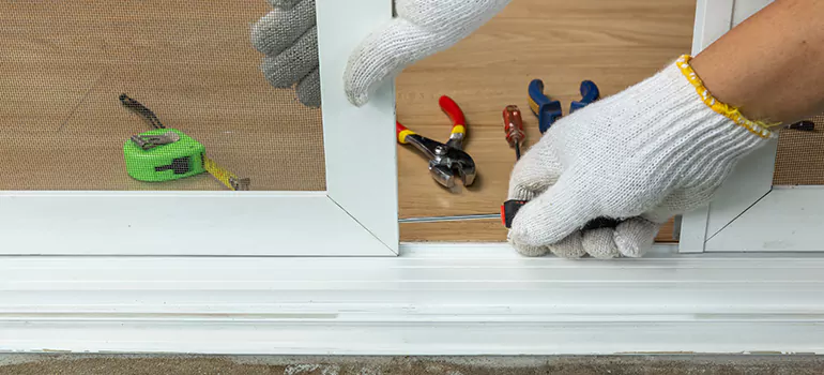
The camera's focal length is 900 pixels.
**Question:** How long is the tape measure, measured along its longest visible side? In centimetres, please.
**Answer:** 11.4 cm

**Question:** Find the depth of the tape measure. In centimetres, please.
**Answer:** 80.3 cm

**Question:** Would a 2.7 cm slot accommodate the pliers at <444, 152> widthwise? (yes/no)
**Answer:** no

